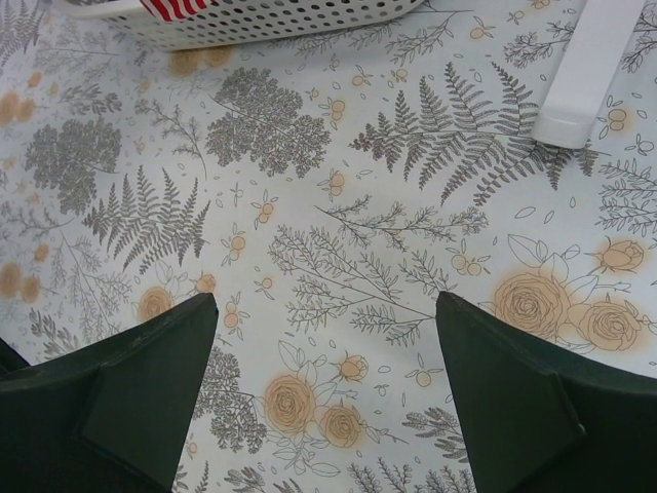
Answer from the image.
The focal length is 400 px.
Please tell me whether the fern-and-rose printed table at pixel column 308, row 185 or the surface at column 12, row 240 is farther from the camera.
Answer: The surface at column 12, row 240
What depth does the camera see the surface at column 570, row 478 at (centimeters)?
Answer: 7.0 cm
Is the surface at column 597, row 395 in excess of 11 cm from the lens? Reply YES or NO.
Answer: NO
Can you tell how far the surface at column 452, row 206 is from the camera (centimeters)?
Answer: 26.4 cm
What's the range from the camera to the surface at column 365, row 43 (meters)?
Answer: 0.309 m
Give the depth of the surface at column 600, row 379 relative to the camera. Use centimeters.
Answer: 7.3 cm
